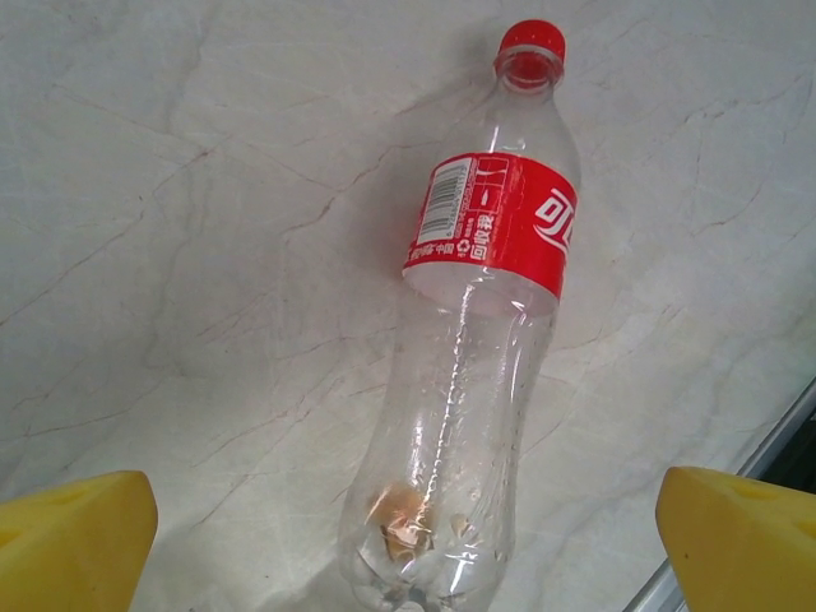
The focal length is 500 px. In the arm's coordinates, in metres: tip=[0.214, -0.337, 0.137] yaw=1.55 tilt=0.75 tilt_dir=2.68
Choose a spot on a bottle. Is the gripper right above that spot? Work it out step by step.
Bottle: pixel (429, 510)
Where the gripper would land: (296, 454)
Error right in the image ~ 0.034 m
Error up in the image ~ -0.015 m
Image right, in the arm's axes = (cos(yaw), sin(yaw)) = (cos(1.55), sin(1.55)) = (0.021, 1.000)
Image up, in the arm's axes = (-sin(yaw), cos(yaw)) = (-1.000, 0.021)
Move = error right * image right + error up * image up = 0.034 * (0.021, 1.000) + (-0.015) * (-1.000, 0.021) = (0.016, 0.034) m
Target = tip + move = (0.214, -0.337) + (0.016, 0.034) = (0.230, -0.303) m
Distance to move = sqrt(0.016**2 + 0.034**2) = 0.038 m
Lined up (within 0.02 m)? 0.038 >= 0.02, so no
